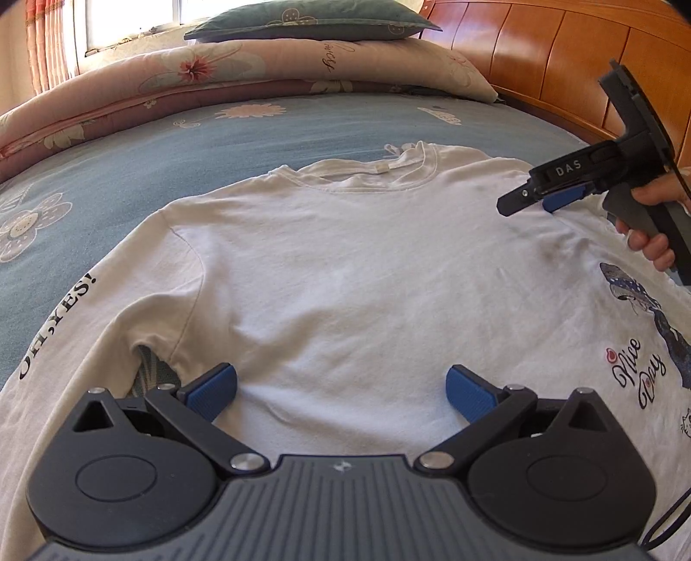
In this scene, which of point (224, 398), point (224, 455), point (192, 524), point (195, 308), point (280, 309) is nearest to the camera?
point (192, 524)

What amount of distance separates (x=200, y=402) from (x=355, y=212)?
204mm

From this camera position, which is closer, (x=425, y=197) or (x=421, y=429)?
(x=421, y=429)

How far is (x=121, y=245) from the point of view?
199mm

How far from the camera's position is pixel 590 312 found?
18.4 cm

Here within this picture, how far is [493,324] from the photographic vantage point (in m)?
0.177

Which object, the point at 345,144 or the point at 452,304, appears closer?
the point at 452,304

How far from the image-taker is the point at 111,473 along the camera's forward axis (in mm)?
44

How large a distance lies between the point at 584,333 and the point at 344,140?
1.219ft

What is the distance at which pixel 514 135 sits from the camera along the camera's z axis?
21.53 inches

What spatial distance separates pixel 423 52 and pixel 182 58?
677 millimetres

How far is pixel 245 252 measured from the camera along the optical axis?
215 millimetres

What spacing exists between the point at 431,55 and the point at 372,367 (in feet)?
3.259

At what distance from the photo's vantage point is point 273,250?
0.723 ft

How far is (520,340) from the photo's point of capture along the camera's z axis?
167mm

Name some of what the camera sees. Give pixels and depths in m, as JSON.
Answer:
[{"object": "folded floral quilt", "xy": [215, 82], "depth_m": 0.614}, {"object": "white T-shirt", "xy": [345, 268], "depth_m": 0.210}, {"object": "dark pillow", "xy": [311, 21], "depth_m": 0.652}, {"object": "wooden headboard", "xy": [561, 56], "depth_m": 0.634}, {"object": "blue flowered bedsheet", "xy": [172, 143], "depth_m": 0.420}]

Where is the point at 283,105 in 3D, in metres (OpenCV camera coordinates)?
(-0.130, -0.409, 0.615)

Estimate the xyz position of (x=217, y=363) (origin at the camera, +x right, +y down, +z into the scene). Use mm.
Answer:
(-60, 35, 145)
